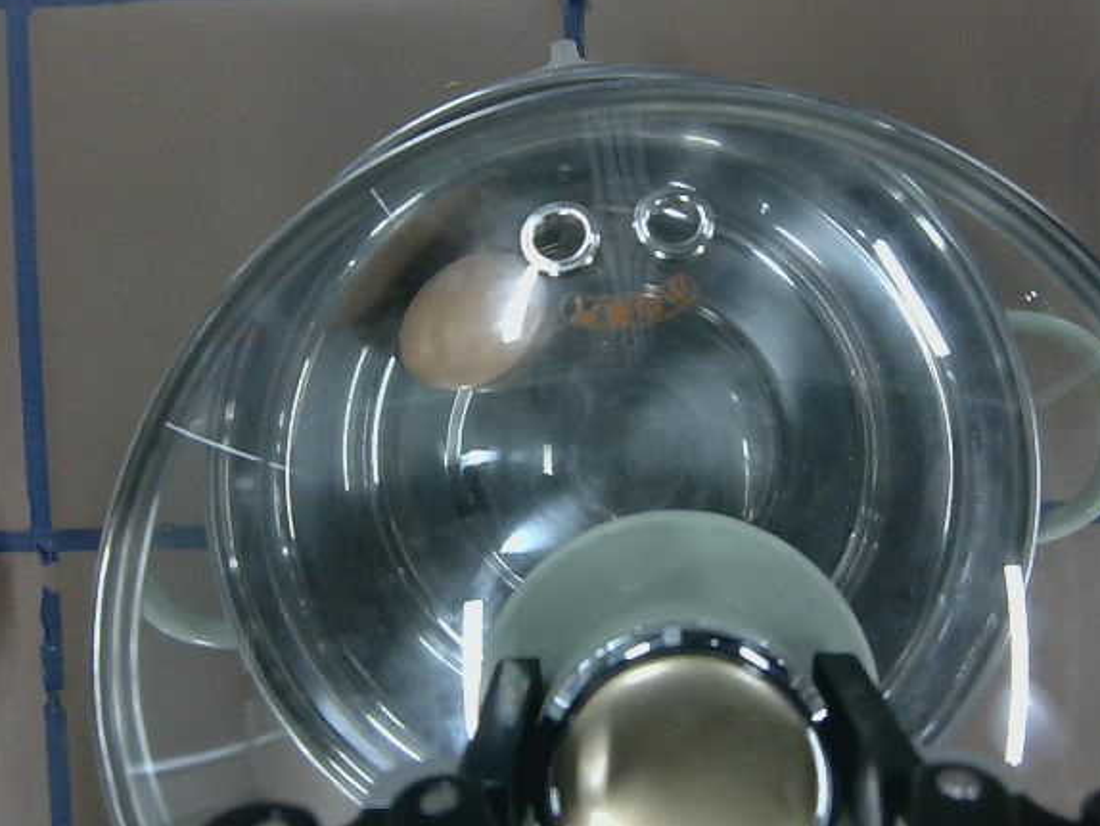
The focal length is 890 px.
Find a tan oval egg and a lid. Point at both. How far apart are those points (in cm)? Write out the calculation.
Tan oval egg: at (470, 324), depth ~ 24.9 cm
Lid: at (600, 296), depth ~ 26.0 cm
Gap across the image ~ 3.7 cm
Depth gap = 26.0 - 24.9 = 1.1 cm
Total distance = sqrt(gap across the image**2 + depth gap**2) = sqrt(3.7**2 + 1.1**2) = 3.9 cm
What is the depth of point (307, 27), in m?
0.384
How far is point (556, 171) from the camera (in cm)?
21.7
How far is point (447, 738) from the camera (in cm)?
24.7
